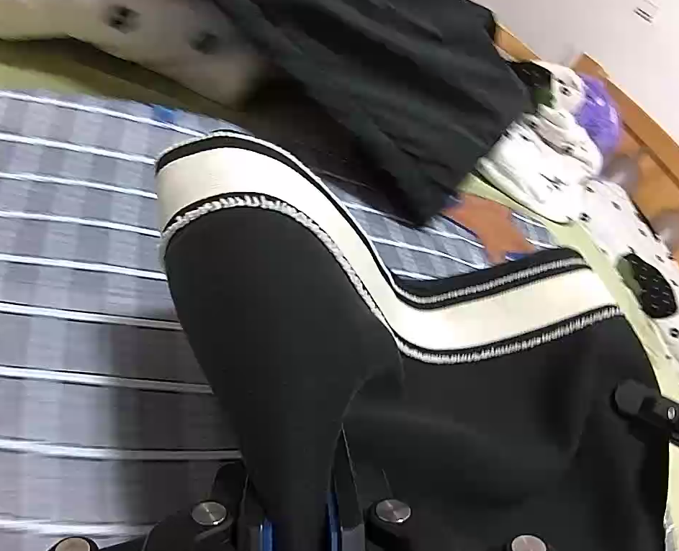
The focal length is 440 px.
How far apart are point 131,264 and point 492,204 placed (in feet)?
1.62

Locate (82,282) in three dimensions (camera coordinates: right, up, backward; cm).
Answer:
(-14.8, -0.2, -22.7)

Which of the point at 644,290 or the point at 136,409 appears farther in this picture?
the point at 644,290

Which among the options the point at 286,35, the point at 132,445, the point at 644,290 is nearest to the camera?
the point at 132,445

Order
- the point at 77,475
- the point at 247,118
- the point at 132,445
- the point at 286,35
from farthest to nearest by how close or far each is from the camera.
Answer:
the point at 247,118, the point at 286,35, the point at 132,445, the point at 77,475

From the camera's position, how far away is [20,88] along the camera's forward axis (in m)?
0.27

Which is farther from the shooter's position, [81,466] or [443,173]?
[443,173]

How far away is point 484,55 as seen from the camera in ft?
1.51

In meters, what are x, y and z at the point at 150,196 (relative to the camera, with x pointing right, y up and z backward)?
(-0.136, 0.060, -0.301)

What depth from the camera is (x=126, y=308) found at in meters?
0.23

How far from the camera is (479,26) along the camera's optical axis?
1.489 ft

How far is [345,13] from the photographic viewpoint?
360mm

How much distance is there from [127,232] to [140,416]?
5.13 inches

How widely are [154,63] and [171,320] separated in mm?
321

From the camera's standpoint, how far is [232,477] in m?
0.09

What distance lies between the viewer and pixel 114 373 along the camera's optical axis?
203mm

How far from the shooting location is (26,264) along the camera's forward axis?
212 millimetres

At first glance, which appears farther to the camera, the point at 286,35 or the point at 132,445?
the point at 286,35

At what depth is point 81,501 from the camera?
0.15 m

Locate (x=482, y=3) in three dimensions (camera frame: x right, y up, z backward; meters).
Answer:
(0.679, 1.249, -1.683)

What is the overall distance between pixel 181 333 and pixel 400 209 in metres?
0.29

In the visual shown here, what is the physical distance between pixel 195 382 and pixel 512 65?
3.728 feet

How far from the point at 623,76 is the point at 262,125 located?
4.801 ft
